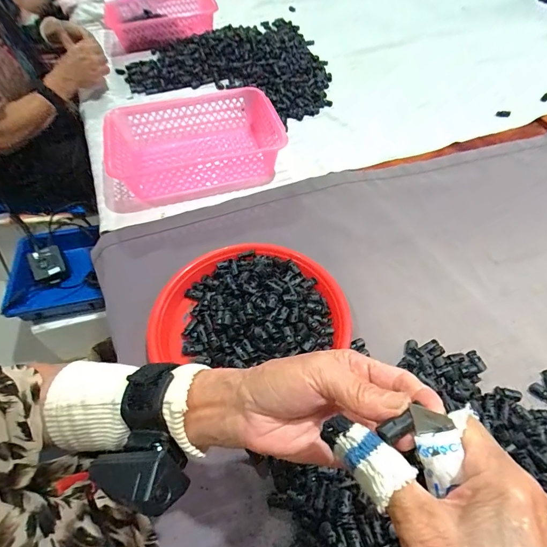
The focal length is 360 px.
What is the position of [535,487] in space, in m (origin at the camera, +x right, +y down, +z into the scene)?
(0.112, 0.091, 0.150)

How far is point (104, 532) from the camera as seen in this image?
0.338 m

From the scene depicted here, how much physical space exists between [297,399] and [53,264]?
0.911 metres

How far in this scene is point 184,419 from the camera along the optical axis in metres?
0.248

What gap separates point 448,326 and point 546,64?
2.900ft

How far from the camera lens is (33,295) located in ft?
2.877

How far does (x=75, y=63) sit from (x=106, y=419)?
883mm

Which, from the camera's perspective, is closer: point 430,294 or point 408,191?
point 430,294

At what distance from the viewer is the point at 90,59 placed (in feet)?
2.750

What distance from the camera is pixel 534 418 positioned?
1.339ft

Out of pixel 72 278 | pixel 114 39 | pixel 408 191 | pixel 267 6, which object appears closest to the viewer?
pixel 408 191

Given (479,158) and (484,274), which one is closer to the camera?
(484,274)

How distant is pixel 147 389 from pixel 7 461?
0.109 m

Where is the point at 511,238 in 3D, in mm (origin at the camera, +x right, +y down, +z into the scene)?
(390, -57, 584)

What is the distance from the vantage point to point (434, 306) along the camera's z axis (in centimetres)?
51.4

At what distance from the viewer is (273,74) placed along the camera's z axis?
876 millimetres

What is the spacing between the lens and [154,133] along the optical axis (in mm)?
754

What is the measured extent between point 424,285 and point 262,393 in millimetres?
402

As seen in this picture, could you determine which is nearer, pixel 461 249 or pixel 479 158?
pixel 461 249

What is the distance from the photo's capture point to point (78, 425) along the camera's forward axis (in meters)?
0.279

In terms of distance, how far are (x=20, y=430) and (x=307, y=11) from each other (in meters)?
1.406

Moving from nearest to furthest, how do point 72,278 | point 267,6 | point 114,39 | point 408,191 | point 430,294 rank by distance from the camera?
point 430,294, point 408,191, point 72,278, point 114,39, point 267,6

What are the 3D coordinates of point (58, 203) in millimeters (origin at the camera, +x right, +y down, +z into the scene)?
(-587, -191, 988)
